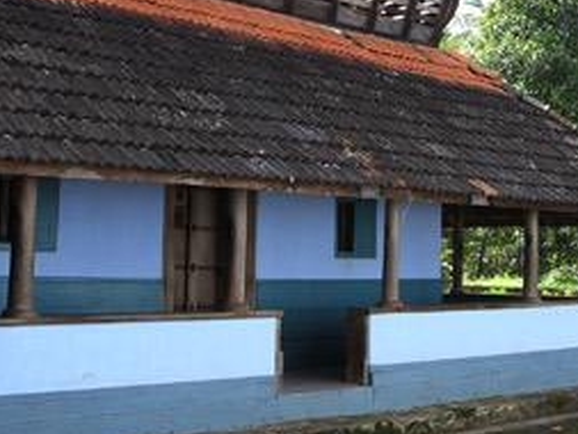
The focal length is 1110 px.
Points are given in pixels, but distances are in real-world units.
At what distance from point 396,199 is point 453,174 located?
0.78m

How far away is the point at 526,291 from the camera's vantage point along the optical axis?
11.4 metres

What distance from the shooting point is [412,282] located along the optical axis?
472 inches

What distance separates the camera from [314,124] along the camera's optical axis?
9275 mm

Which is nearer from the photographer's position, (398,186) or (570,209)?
(398,186)

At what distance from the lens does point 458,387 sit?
1014cm

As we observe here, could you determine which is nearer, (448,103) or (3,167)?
(3,167)

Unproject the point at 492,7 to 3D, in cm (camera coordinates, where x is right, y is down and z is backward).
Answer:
(449, -462, -2411)

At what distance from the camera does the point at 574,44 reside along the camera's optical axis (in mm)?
23251

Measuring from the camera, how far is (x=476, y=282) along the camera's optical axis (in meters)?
30.4

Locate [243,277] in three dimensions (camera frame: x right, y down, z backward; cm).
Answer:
(-34, 46, -882)

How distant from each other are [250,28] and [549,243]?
1894 cm

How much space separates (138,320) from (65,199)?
1.65 metres

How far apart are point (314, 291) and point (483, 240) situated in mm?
20966

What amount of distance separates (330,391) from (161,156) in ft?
8.50

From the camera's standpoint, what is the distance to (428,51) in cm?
1293

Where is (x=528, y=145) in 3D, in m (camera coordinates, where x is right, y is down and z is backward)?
(2.48, -0.74, -11.33)

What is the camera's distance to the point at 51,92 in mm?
7764

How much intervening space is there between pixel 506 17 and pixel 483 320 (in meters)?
14.5

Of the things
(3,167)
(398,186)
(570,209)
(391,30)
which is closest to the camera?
(3,167)

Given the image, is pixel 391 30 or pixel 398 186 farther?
pixel 391 30

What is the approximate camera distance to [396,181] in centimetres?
899

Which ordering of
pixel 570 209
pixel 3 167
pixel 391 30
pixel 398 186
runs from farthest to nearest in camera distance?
pixel 391 30 → pixel 570 209 → pixel 398 186 → pixel 3 167
